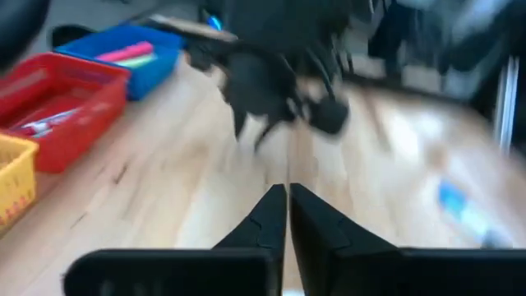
<question>What's the straight-line gap from fingertip to the yellow bin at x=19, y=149?</question>
<answer>roughly 23.5 centimetres</answer>
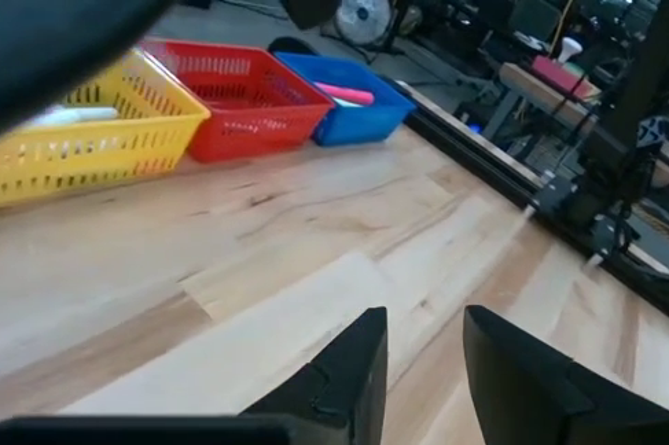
<question>What's the straight-line gap from fingertip to the yellow bin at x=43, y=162?</question>
<answer>roughly 25.6 centimetres</answer>
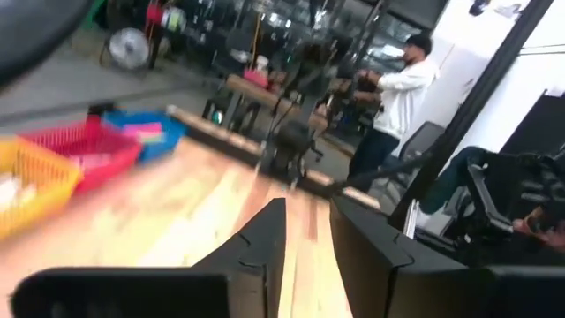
<question>What's the straight-line gap from fingertip to the yellow bin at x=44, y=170?</question>
<answer>roughly 44.0 centimetres</answer>
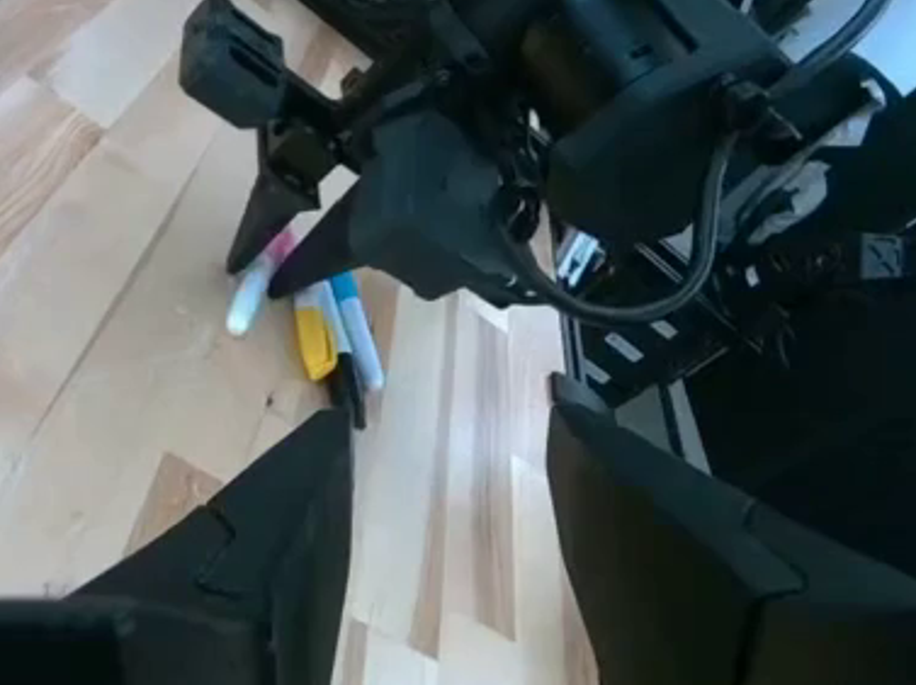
<question>What's the straight-line gap from fingertip to the pink marker?</question>
<answer>roughly 28.0 centimetres</answer>
